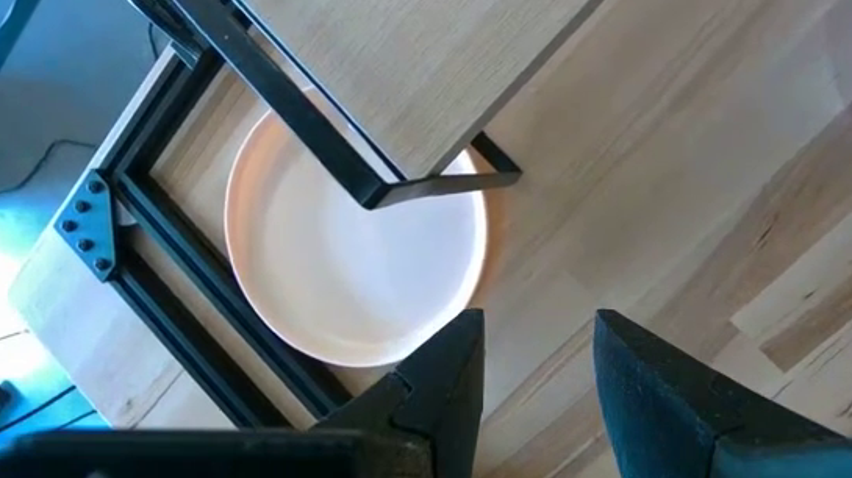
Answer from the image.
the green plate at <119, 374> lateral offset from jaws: Not in this picture.
